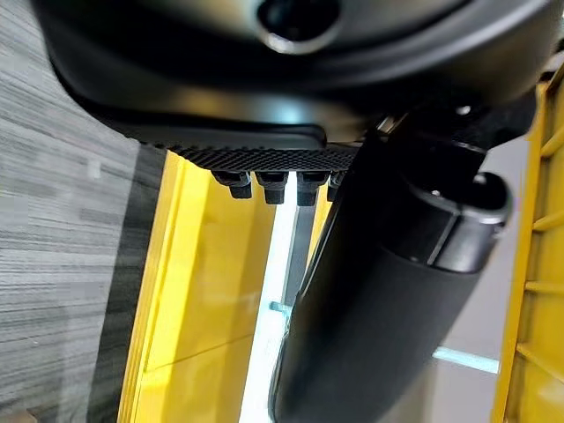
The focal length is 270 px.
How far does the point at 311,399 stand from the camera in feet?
0.308

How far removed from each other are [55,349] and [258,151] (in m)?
0.828

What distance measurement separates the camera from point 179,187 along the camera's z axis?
0.617 m

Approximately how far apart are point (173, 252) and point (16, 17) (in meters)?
0.526

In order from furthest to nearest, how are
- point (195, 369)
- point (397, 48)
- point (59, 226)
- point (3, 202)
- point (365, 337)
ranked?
point (195, 369) > point (59, 226) > point (3, 202) > point (365, 337) > point (397, 48)

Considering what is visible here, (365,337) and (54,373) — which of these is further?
(54,373)

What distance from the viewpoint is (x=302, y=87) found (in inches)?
2.03

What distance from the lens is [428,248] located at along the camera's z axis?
0.200 ft

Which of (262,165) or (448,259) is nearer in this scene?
(448,259)

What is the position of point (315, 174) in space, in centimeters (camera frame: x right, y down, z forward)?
(1.0, -2.5, 13.9)

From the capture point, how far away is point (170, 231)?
61.2 centimetres

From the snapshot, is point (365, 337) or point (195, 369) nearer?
point (365, 337)

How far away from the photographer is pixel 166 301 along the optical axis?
2.067 ft

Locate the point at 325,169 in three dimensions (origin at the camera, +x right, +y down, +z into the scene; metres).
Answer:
(0.011, -0.020, 0.098)

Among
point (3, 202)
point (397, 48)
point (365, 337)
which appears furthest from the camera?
point (3, 202)

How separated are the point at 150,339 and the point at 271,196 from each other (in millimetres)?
581

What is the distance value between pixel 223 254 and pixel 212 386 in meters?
0.432

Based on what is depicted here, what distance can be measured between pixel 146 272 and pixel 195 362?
32.1 centimetres

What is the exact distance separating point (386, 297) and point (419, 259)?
0.046ft

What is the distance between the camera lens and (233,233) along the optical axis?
2.706ft

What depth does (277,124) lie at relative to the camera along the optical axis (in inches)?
2.43

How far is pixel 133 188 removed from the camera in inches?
28.58

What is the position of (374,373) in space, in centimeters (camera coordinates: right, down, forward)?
(2.4, 4.5, 8.0)
